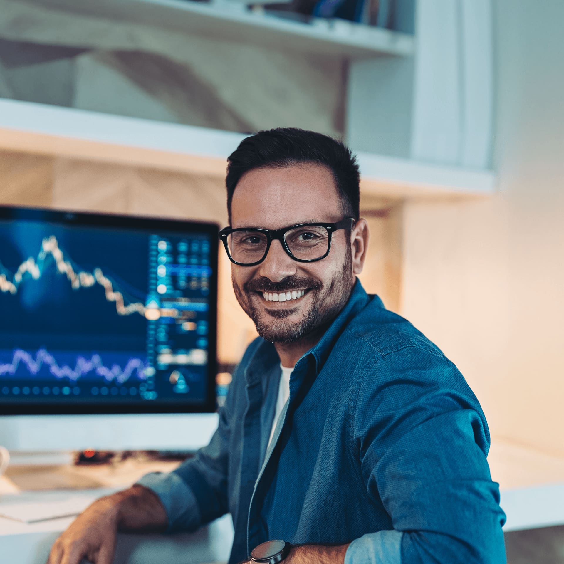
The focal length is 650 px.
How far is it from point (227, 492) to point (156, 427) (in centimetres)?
24

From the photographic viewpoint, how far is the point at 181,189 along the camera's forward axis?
68.1 inches

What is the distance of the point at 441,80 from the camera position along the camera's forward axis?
165 centimetres

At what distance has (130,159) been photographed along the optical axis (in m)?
1.37

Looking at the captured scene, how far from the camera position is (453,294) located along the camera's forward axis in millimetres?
1712

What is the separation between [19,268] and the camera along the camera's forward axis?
4.14 ft

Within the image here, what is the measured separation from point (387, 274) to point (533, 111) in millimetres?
617

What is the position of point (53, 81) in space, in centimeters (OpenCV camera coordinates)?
(-55, -48, 157)

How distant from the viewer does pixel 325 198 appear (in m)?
0.96

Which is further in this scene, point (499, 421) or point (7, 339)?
point (499, 421)

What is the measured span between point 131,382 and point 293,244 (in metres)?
0.55

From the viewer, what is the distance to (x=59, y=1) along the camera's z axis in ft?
4.84

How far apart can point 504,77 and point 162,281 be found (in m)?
0.98

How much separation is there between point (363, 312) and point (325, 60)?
118cm

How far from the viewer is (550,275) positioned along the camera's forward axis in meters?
1.46

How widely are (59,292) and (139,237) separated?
19 cm

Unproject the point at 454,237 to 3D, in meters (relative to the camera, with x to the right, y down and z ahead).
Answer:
(0.46, -0.12, 1.72)

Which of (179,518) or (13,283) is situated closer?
(179,518)

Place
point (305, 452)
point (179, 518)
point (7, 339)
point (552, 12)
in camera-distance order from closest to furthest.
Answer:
point (305, 452)
point (179, 518)
point (7, 339)
point (552, 12)

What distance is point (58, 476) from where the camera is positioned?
130 cm

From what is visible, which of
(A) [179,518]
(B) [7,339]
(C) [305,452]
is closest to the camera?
(C) [305,452]

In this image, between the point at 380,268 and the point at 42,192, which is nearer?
the point at 42,192

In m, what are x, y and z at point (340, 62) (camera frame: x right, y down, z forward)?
(0.17, -0.65, 1.91)
